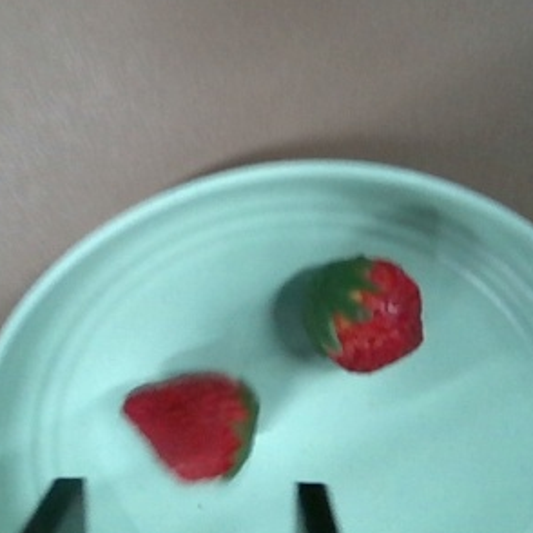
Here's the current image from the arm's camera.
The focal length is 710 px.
1. I'm wondering whether the small red strawberry at (361, 316) is less wide than 0.02 m. Reply YES or NO.
NO
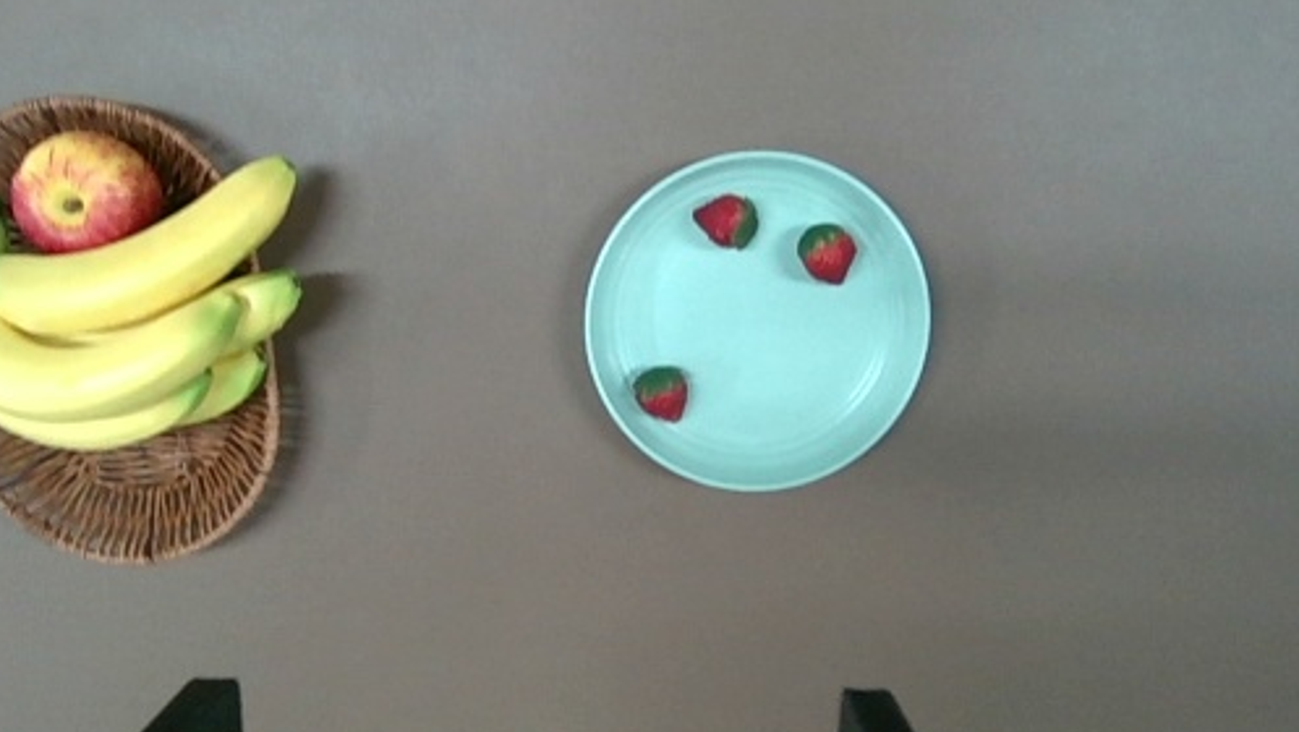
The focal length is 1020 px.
2. I'm wondering whether the round pale mint-green shallow plate at (803, 369) is less wide than 0.09 m. Reply YES or NO.
NO
